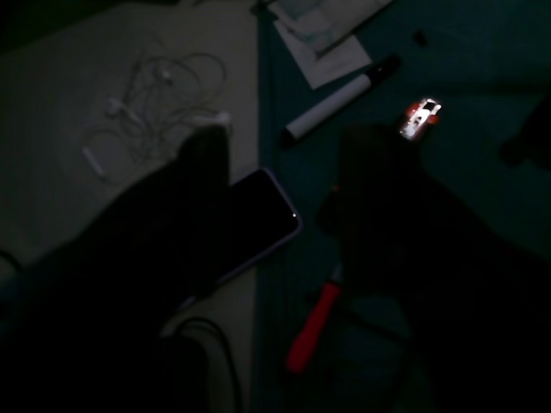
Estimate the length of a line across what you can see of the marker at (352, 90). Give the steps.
Real span ~ 14.5 cm
Edge pixels: (282, 139), (399, 58)
Apparent span = sqrt((399 - 282)**2 + (139 - 58)**2) = 142 px
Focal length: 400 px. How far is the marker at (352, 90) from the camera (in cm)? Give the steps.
Distance = focal length * real span / apparent span = 400 * 14.5 / 142 = 40.8 cm
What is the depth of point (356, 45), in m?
0.410
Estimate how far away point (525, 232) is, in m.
0.357
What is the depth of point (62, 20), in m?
0.422
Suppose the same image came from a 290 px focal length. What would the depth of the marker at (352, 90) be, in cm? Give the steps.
Distance = focal length * real span / apparent span = 290 * 14.5 / 142 = 29.6 cm
